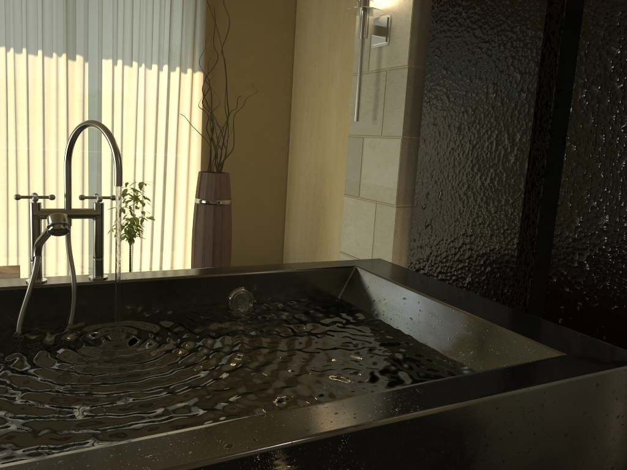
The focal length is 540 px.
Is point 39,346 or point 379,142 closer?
point 39,346

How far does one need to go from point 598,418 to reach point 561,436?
12cm

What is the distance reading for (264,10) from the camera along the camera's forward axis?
394cm

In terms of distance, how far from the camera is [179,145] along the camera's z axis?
3.77m

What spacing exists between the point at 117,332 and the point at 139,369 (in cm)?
22

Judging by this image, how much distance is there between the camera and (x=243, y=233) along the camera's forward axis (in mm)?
4149

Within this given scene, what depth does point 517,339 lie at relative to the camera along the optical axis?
133 centimetres

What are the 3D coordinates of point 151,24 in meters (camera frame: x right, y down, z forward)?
(-1.06, -1.33, 3.55)

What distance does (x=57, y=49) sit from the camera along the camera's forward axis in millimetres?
3334

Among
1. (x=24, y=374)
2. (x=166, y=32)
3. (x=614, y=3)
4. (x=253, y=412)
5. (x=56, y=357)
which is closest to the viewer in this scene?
(x=253, y=412)

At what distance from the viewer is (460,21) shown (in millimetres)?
2114

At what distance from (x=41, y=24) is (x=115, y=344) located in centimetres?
267

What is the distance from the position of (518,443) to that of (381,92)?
1845mm

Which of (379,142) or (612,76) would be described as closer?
(612,76)

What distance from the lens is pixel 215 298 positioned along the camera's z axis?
1747 millimetres

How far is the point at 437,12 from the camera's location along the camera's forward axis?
7.32 ft

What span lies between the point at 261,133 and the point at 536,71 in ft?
8.36

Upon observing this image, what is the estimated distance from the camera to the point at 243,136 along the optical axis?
4.02m

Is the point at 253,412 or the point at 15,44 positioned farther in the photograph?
the point at 15,44

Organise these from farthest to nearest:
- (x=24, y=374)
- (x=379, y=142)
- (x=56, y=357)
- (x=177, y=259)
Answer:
1. (x=177, y=259)
2. (x=379, y=142)
3. (x=56, y=357)
4. (x=24, y=374)

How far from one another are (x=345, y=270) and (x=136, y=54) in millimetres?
2410

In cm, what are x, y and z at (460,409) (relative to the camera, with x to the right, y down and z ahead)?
(26, 32, 95)

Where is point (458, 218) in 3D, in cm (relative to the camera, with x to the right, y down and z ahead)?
(57, -3, 214)
